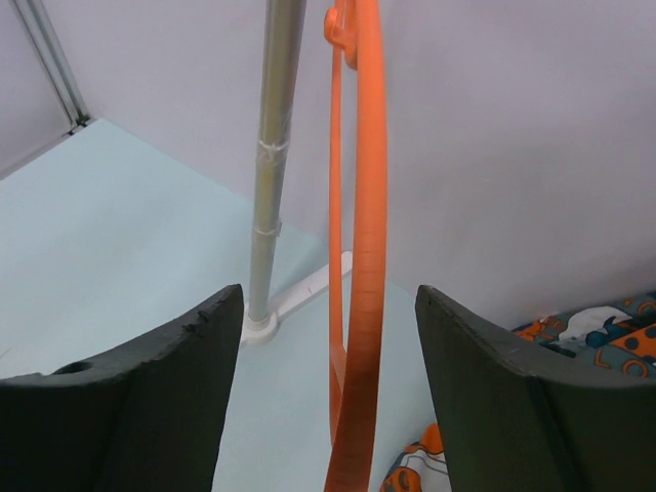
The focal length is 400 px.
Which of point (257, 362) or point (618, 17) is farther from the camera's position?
point (257, 362)

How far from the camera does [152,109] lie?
64.5 centimetres

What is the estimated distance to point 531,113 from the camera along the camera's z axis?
351mm

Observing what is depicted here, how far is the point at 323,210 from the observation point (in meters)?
0.60

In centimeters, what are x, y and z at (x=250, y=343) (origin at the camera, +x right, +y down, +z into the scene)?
(-11.2, 13.0, 54.6)

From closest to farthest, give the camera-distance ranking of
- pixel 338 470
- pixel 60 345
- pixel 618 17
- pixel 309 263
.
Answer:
pixel 338 470
pixel 618 17
pixel 60 345
pixel 309 263

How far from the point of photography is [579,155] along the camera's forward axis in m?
0.36

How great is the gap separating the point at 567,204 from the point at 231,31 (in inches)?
16.03

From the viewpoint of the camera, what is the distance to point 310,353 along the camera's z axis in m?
0.56

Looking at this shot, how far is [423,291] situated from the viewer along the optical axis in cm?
14.3

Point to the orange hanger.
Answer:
[354,308]

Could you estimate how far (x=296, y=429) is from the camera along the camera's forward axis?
0.50 meters

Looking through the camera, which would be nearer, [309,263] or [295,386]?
[295,386]

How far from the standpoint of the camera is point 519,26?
12.20 inches

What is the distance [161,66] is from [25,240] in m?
0.33

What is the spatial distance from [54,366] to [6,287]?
144 millimetres

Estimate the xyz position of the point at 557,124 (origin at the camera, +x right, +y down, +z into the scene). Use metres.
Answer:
(0.196, -0.109, 0.347)

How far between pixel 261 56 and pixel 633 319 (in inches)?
19.38
